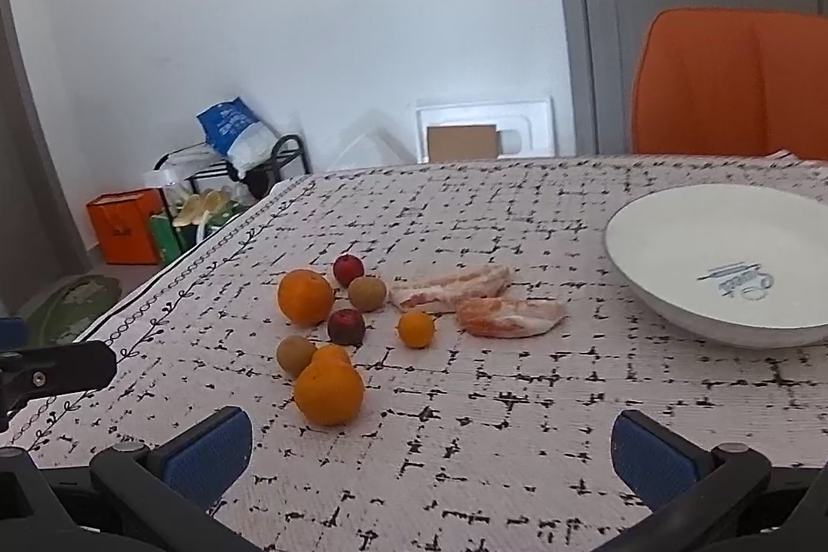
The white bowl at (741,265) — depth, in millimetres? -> Estimated at 365 millimetres.
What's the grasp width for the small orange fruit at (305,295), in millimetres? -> I'd estimate 41 millimetres.
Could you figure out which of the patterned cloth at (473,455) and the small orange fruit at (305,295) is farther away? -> The small orange fruit sits farther back.
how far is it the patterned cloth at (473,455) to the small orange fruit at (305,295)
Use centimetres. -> Roughly 18 centimetres in a straight line.
